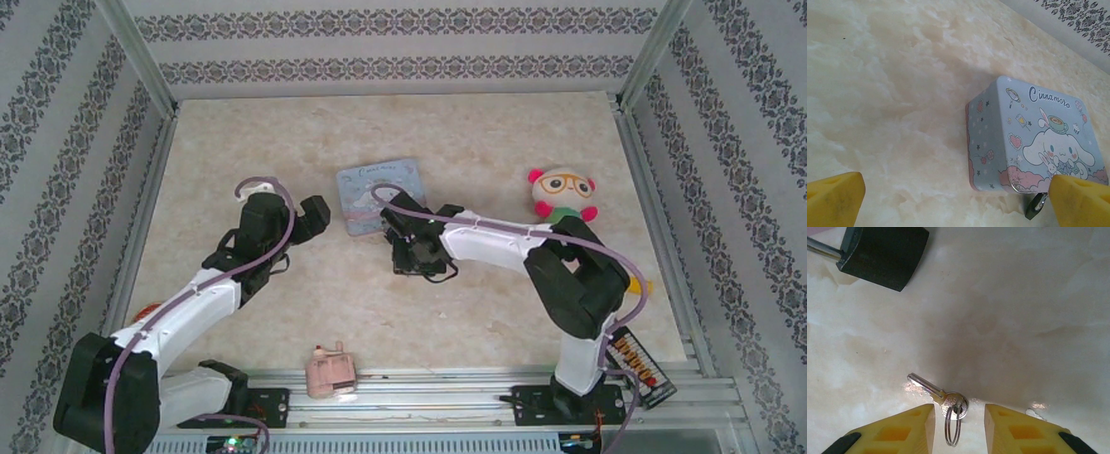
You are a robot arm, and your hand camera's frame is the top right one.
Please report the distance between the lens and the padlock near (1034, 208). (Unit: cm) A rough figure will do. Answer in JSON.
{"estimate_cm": 23}

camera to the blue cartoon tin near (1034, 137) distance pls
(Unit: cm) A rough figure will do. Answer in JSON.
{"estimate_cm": 21}

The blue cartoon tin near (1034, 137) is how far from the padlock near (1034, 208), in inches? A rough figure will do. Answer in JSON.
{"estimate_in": 4}

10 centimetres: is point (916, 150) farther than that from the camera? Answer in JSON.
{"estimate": true}

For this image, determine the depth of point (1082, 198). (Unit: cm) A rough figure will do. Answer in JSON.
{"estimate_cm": 7}

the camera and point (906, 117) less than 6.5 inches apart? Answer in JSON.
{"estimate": false}

